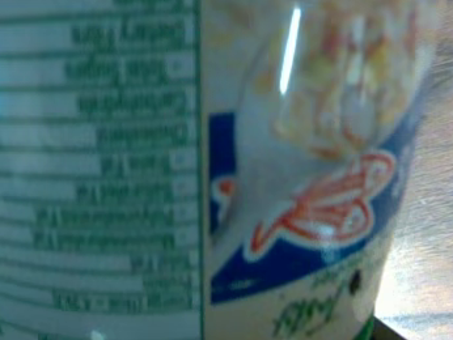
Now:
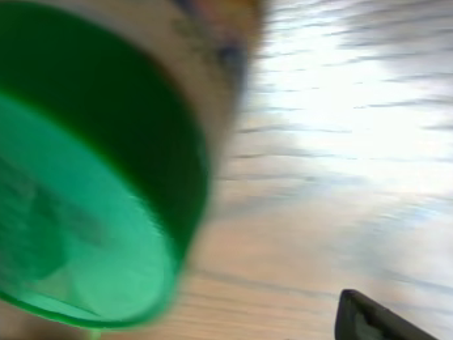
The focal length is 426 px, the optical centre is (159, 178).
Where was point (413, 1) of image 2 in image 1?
out of view
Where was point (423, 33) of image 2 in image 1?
out of view
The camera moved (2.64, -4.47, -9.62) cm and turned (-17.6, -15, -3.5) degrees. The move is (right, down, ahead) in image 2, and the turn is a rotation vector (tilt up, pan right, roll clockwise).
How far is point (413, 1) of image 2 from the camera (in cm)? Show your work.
Match in image 1: out of view, so can't triangulate
Estimated depth ≈ 10.4 cm
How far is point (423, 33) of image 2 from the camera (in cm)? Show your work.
Match in image 1: out of view, so can't triangulate
Estimated depth ≈ 10.8 cm
